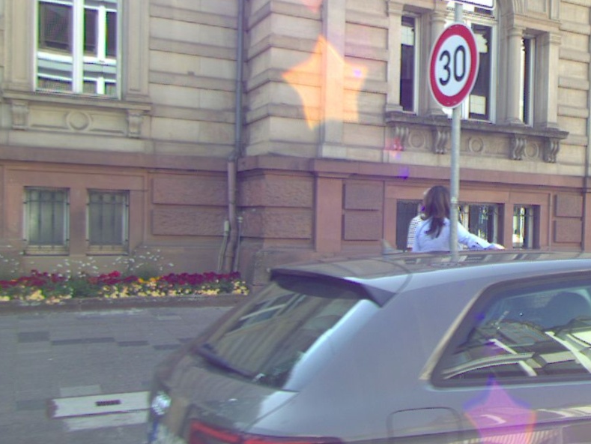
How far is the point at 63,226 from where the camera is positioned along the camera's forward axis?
1196cm

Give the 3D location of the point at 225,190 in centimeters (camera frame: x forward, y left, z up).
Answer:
(1223, 105, 47)

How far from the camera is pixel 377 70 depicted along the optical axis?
11.9 metres

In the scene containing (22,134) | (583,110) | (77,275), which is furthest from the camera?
(583,110)

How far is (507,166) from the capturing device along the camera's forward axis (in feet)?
41.2

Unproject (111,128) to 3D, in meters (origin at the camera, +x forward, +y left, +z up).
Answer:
(11.91, 2.67, 1.35)

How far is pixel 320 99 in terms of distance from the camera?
1147cm

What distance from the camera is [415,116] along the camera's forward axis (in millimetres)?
11779

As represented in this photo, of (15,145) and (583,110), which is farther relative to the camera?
(583,110)

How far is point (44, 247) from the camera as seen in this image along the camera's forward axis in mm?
11880

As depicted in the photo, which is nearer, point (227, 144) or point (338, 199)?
point (338, 199)

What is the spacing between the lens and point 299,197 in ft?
37.6

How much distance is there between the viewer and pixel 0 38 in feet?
37.6

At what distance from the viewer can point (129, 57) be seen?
12.0m

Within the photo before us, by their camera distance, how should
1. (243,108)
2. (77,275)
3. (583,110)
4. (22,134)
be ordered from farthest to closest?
(583,110) > (243,108) > (22,134) > (77,275)

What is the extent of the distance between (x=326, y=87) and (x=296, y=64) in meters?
0.56

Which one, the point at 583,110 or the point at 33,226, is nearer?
the point at 33,226

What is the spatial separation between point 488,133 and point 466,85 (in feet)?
25.8

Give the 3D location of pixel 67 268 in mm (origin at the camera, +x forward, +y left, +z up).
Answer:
(11656, 3241, -670)

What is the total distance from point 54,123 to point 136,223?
5.87 ft

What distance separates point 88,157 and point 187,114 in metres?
1.64

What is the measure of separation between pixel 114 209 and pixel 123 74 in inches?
78.4

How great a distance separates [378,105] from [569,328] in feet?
31.2
